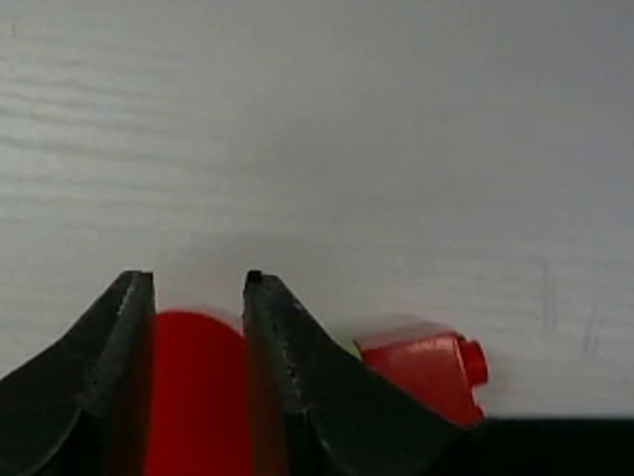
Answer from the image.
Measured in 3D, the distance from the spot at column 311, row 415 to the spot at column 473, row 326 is 12.5 centimeters.
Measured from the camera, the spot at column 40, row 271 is 20.5 centimeters away.
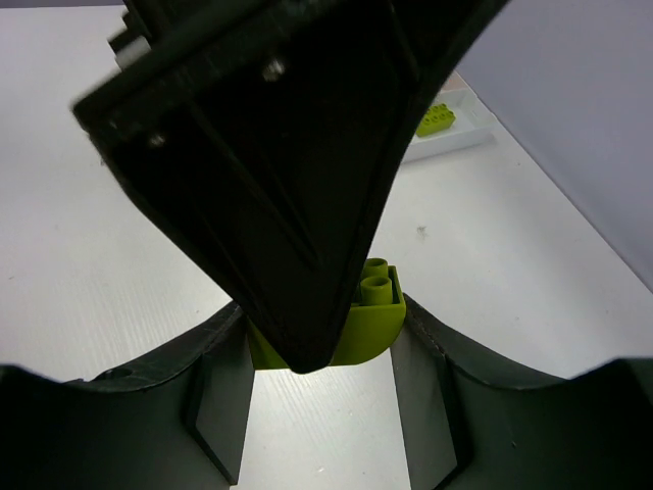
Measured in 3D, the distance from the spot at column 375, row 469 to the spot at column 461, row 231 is 28.4 centimeters.
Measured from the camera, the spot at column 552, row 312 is 45.2 centimeters away.
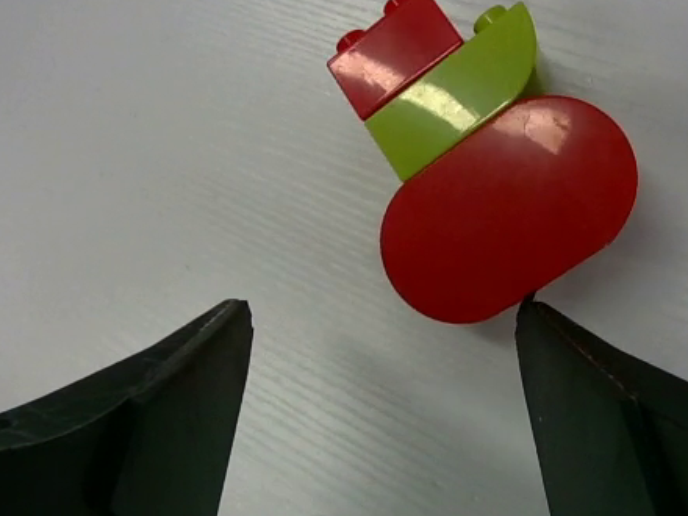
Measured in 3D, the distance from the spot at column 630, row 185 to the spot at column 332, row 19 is 10.5 centimeters.
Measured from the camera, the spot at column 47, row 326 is 23.3 centimeters away.
